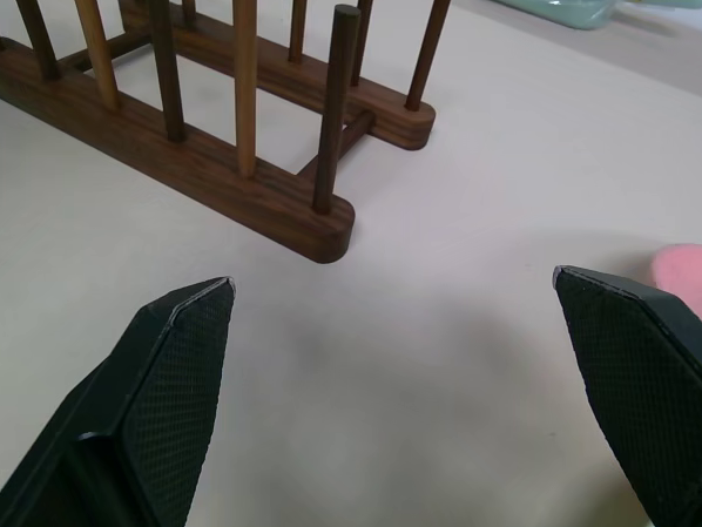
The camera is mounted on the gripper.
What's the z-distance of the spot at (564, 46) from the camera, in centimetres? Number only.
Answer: 39.5
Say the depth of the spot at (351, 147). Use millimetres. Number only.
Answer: 245
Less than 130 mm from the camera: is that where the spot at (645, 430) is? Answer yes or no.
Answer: yes
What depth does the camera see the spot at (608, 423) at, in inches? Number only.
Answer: 3.3
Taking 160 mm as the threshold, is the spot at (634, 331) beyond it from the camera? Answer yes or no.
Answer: no
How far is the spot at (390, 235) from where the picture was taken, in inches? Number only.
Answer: 8.2
